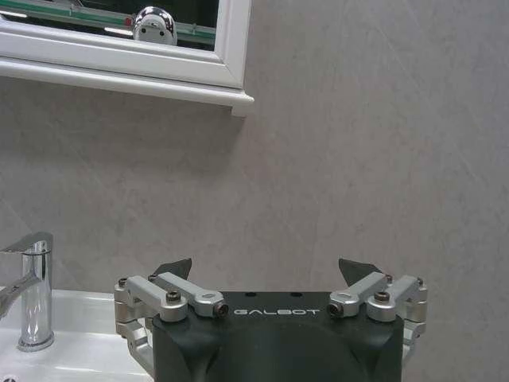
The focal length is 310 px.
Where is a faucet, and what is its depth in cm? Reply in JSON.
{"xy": [34, 248], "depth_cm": 47.1}
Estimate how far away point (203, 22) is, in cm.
47.9
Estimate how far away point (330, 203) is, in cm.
58.7
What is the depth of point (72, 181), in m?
0.548
